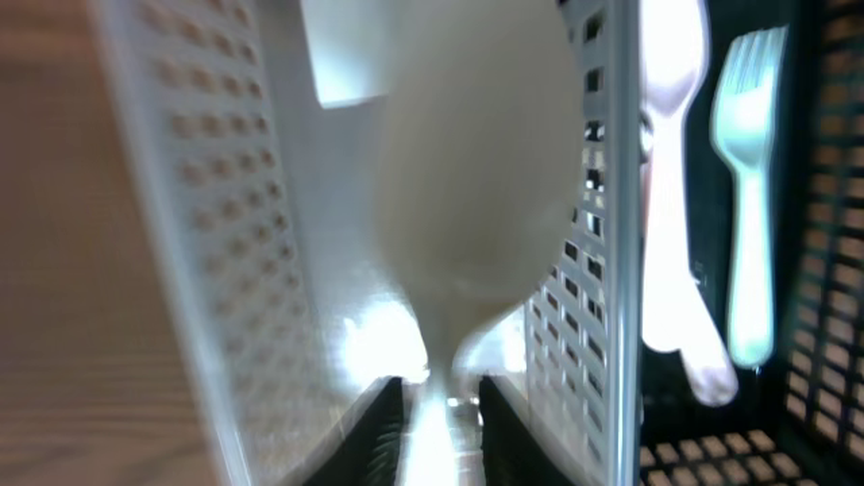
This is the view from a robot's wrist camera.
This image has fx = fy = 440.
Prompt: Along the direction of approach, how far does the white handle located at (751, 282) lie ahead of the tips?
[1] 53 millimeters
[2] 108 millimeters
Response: 2

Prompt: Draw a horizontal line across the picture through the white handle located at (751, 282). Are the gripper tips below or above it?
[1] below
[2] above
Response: 1

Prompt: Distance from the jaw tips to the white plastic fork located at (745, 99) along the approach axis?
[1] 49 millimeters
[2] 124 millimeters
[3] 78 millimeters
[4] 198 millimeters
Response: 2

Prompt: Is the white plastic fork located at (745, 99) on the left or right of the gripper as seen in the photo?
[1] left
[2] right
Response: 2

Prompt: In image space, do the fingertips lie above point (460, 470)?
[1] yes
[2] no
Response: 1

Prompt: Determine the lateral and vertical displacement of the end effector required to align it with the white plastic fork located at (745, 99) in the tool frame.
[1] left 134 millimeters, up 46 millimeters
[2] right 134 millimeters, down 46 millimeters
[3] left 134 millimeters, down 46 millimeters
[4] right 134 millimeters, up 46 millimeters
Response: 4

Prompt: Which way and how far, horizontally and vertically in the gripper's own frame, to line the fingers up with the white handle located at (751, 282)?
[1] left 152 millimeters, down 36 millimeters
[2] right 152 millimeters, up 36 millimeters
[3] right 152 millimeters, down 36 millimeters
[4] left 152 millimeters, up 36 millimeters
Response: 3

